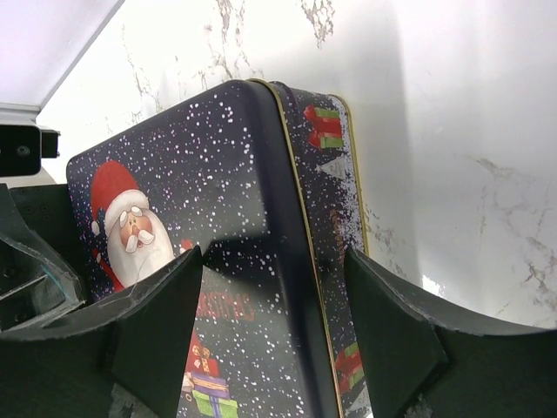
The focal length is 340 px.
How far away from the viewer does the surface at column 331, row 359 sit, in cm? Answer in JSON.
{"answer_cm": 13.6}
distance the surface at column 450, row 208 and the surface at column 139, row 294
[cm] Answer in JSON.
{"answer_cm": 12.5}
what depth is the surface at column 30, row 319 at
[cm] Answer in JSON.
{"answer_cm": 20.8}
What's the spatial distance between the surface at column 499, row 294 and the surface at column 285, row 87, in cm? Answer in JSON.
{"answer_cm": 11.9}
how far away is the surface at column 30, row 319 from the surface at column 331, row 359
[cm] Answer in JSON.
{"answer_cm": 18.9}
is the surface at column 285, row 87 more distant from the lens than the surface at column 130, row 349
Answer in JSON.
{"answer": true}
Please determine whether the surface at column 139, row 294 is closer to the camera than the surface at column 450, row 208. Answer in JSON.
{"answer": true}
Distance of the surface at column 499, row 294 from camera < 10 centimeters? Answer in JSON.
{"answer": false}
